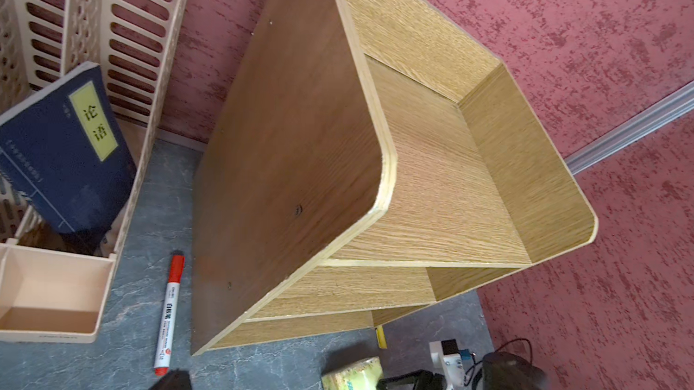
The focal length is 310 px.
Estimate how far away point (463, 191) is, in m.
0.364
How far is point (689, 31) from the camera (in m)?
0.517
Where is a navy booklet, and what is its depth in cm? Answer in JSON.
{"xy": [58, 156], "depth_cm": 32.5}
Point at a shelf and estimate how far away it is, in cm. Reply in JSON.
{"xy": [308, 147], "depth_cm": 21.3}
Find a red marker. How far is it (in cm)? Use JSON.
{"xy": [169, 310], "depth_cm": 41.1}
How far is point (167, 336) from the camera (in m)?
0.396
